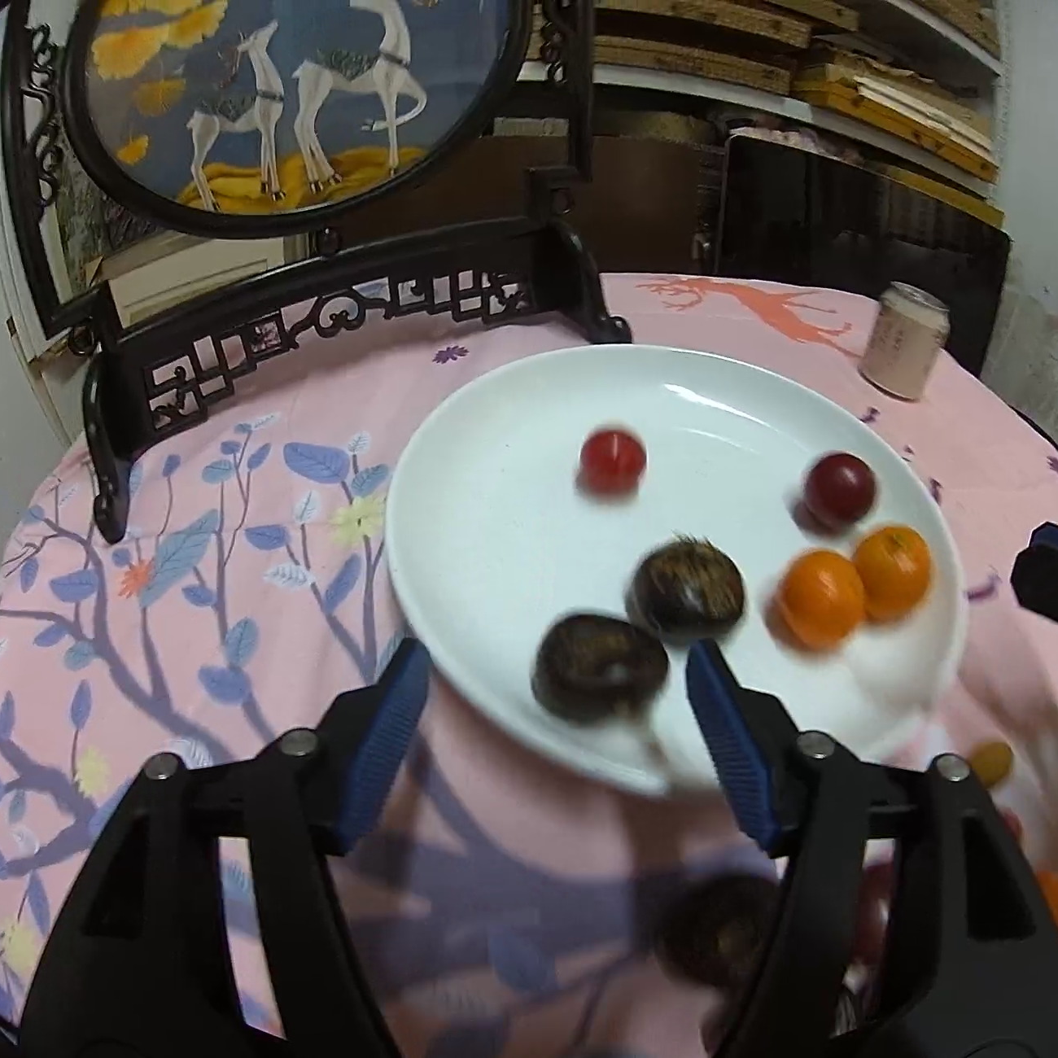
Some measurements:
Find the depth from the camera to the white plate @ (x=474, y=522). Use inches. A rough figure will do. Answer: 8 inches.
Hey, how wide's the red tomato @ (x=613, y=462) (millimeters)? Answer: 31 millimeters.
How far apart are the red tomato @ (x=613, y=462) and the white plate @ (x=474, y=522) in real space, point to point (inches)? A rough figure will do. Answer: 3 inches.
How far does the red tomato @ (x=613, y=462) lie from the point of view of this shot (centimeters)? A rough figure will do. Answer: 23 centimeters.
